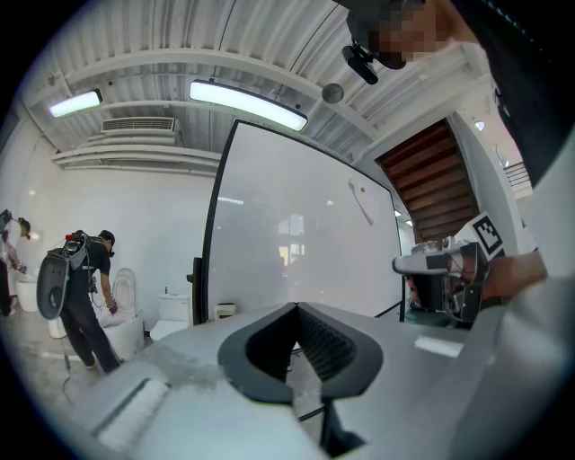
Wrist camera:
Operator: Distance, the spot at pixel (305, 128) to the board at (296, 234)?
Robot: 1.76 m.
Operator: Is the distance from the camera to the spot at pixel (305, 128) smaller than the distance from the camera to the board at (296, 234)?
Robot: No.
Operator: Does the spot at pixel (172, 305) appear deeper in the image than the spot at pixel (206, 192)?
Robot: No.
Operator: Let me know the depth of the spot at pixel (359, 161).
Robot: 1.86 m.
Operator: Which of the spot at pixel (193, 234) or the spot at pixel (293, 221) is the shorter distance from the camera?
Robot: The spot at pixel (293, 221).
